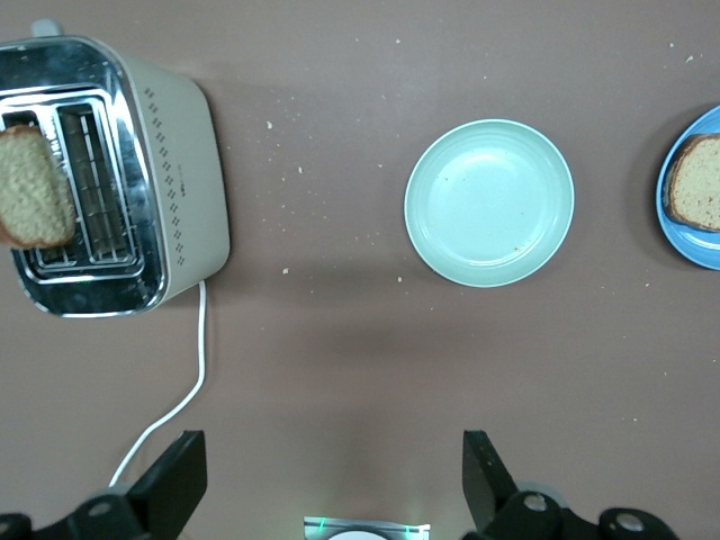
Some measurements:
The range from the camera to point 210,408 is 25.3 inches.
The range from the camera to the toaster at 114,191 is 15.2 inches.
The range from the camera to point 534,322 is 22.3 inches.
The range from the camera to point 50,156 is 15.7 inches.
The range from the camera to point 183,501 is 5.2 inches.
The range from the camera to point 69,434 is 26.6 inches.
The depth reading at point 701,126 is 19.1 inches.
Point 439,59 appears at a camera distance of 19.7 inches.
